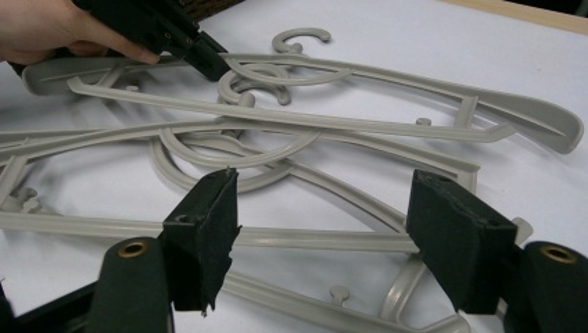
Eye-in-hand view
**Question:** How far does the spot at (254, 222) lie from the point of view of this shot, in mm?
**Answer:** ~197 mm

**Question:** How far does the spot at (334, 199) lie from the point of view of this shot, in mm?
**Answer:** ~204 mm

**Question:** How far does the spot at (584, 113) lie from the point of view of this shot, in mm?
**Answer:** ~238 mm

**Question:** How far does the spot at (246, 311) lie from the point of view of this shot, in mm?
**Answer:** ~161 mm

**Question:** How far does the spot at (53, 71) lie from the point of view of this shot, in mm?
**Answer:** ~272 mm

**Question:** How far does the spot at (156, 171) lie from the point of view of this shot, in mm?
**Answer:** ~232 mm

